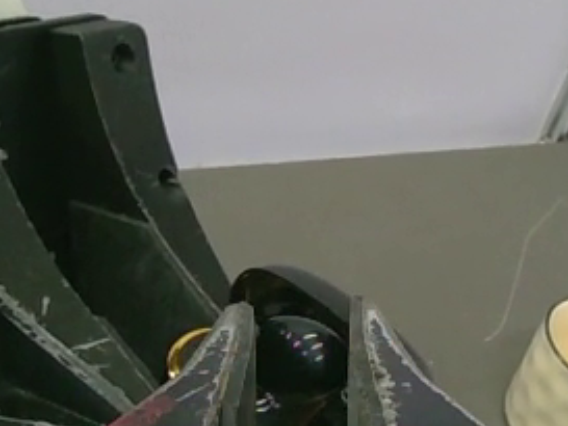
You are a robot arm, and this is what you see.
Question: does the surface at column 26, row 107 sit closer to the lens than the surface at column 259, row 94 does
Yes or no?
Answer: Yes.

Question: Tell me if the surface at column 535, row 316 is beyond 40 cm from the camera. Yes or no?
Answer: Yes.

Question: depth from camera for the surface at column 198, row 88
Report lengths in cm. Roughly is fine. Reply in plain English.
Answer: That's 72 cm.

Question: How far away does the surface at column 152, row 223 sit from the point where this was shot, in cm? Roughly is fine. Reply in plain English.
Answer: 19 cm.

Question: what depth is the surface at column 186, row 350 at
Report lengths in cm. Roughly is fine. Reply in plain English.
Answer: Roughly 18 cm.

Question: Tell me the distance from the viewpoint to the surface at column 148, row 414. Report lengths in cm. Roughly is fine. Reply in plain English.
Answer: Around 9 cm.

